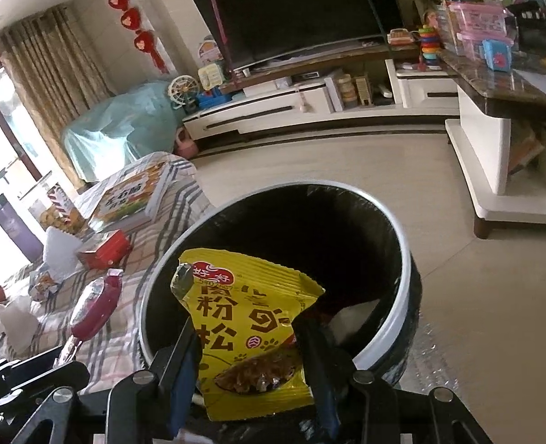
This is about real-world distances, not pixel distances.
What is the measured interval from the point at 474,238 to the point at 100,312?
92.3 centimetres

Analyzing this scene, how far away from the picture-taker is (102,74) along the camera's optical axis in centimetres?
220.8

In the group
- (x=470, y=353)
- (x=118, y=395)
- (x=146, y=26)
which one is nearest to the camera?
(x=118, y=395)

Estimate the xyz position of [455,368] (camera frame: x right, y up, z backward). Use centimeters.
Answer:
(42.2, -30.9, -46.8)

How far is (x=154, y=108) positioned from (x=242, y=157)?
811 millimetres

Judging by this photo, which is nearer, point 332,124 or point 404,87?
point 404,87

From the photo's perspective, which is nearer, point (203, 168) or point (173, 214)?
point (173, 214)

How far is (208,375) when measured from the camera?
96 mm

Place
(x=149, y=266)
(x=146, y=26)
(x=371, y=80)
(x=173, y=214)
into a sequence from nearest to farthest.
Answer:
(x=149, y=266), (x=173, y=214), (x=371, y=80), (x=146, y=26)

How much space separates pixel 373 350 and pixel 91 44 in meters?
3.286

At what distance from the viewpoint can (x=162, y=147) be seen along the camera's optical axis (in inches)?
73.02

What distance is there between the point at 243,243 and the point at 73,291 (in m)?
0.252

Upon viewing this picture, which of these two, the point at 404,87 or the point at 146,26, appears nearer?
the point at 404,87

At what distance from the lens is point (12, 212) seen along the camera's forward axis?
458 millimetres

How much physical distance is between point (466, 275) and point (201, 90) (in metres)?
2.009

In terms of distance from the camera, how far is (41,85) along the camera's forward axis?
165.1 cm

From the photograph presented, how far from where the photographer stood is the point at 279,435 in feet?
0.342

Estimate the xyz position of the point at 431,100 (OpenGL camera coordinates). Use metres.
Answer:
(0.818, 0.637, -1.181)

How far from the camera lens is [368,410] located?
59 millimetres

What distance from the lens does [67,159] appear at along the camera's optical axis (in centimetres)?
198.4

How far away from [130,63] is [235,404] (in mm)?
2847

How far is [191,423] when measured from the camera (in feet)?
0.382

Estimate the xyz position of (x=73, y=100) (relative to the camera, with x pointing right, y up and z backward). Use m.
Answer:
(-1.834, 1.227, -1.990)
